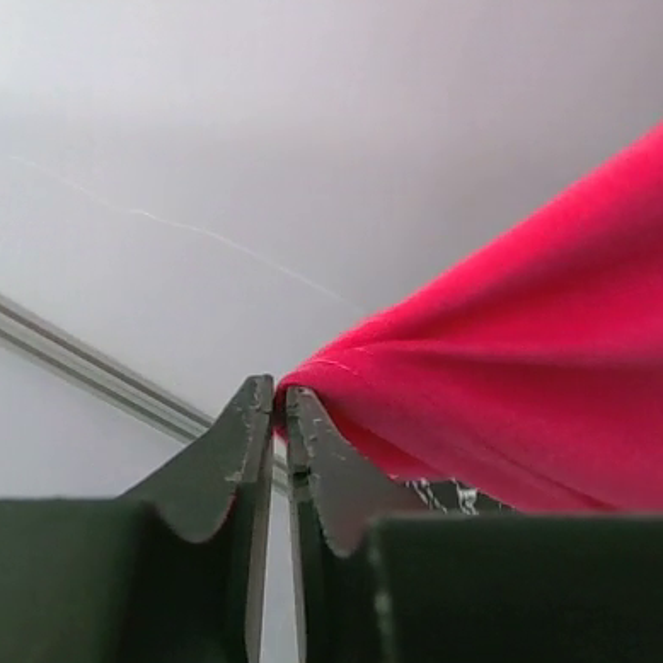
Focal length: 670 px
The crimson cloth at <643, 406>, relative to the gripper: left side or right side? I'm going with right.
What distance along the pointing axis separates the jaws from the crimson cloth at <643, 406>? Roughly 6.0 cm.
